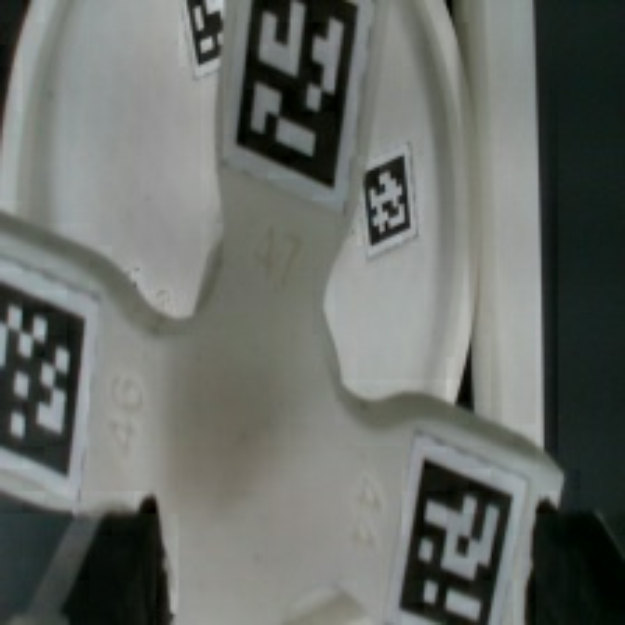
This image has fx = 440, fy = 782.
viewer distance to the spot at (333, 227): 8.7 centimetres.
the spot at (68, 274) depth: 8.7 centimetres.
measured depth of the spot at (71, 422): 8.9 centimetres.
depth of the spot at (46, 472): 9.0 centimetres.
